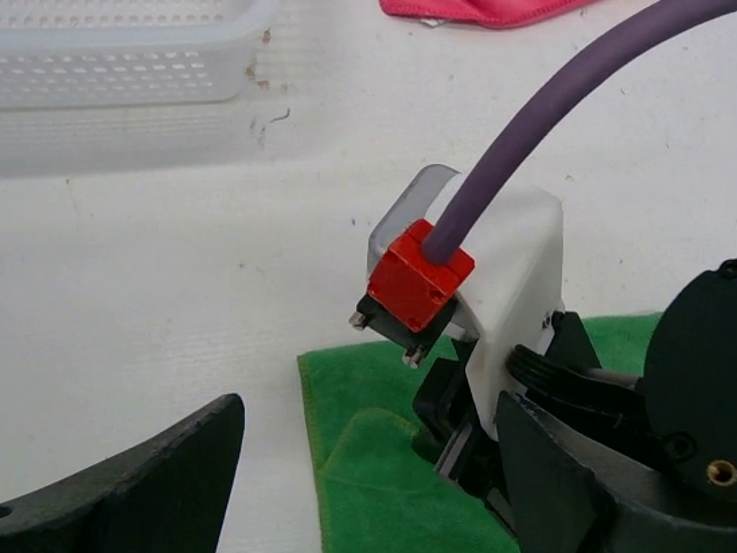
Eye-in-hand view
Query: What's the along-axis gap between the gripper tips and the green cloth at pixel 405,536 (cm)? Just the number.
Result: 2.6
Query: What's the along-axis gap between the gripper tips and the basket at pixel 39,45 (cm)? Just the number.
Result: 18.0
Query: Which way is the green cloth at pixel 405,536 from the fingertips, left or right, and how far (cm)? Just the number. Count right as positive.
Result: 1.1
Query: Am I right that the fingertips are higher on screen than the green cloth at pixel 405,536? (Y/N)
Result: Y
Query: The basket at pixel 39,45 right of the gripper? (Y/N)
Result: N
